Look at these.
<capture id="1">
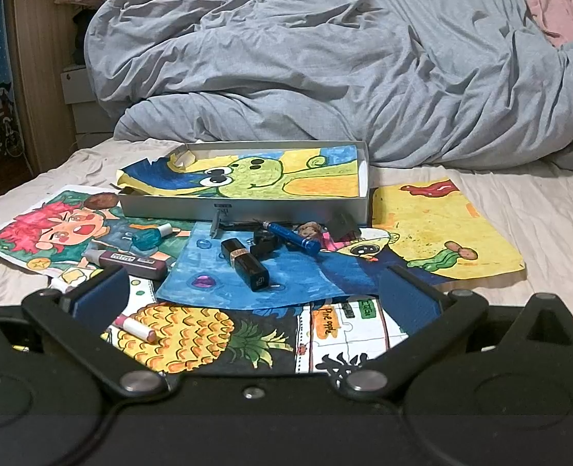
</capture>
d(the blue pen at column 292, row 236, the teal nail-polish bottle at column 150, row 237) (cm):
16.7
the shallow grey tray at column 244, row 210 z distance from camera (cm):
48.8
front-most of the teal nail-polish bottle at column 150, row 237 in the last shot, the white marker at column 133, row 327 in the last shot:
white marker
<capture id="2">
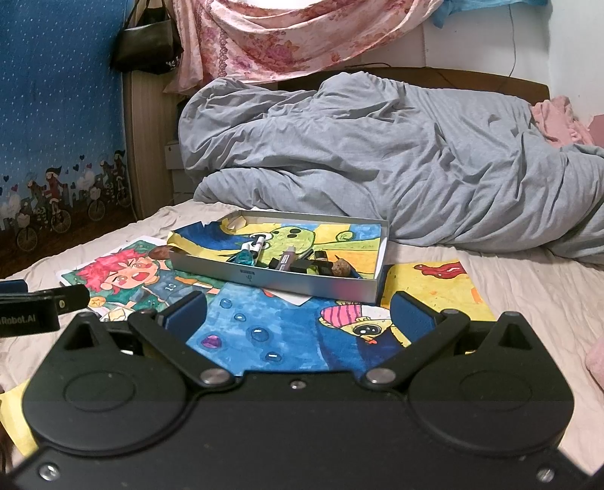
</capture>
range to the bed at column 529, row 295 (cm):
30.6
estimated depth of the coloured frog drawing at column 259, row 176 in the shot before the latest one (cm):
64.5
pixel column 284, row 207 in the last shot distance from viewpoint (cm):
68.0
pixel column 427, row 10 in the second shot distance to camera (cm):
89.6
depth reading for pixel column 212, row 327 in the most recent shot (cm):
31.6
